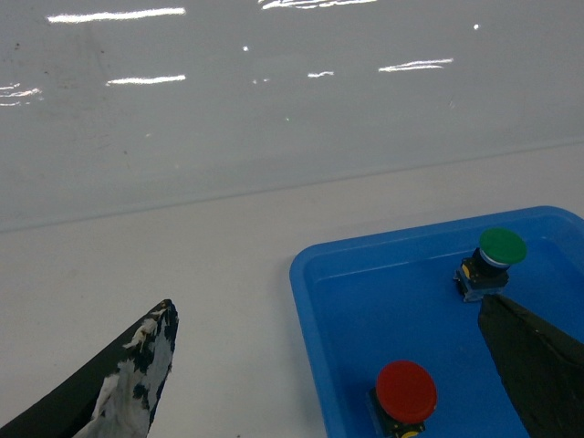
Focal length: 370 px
Prompt: What planar move lines the claw up with the red button seen at <404, 388>, no forward motion in inches?
Response: 2.2 inches to the right, 5.2 inches down.

Prompt: Operator question: is the green button seen at <502, 245> on the right of the gripper? Answer yes or no.
Response: Yes.

Prompt: How far ahead of the fingertips is the green button seen at <502, 245>, measured along the gripper's pointing direction in inches?
Response: Approx. 7.4 inches.

